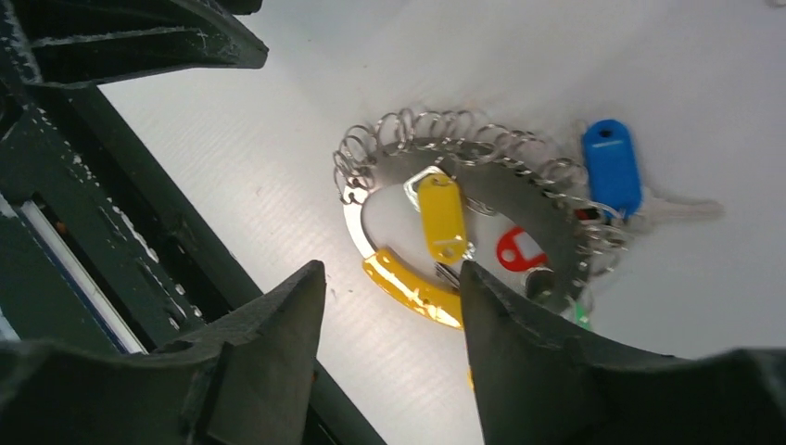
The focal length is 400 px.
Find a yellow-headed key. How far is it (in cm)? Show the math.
Pixel: (440, 204)
Edges: (434, 174), (451, 262)
Size in the image = √((451 - 434)² + (262 - 174)²) = 90 px
Real size ≈ 4.8 cm
Distance from the camera = focal length · real size / size in the image = 400 · 4.8 / 90 = 21.3 cm
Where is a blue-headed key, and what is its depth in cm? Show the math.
Pixel: (610, 157)
Edges: (604, 121), (620, 212)
Size in the image = √((620 - 604)² + (212 - 121)²) = 92 px
Real size ≈ 4.5 cm
Distance from the camera = focal length · real size / size in the image = 400 · 4.5 / 92 = 19.6 cm
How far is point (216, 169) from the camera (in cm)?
24.1
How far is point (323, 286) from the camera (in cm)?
14.7
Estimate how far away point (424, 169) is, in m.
0.210
